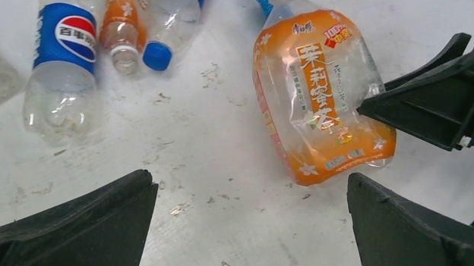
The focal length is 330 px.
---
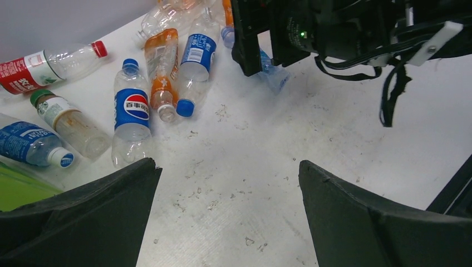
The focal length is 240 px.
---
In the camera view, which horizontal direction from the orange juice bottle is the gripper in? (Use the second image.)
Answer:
Right
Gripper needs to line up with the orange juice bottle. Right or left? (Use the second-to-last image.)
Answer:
Right
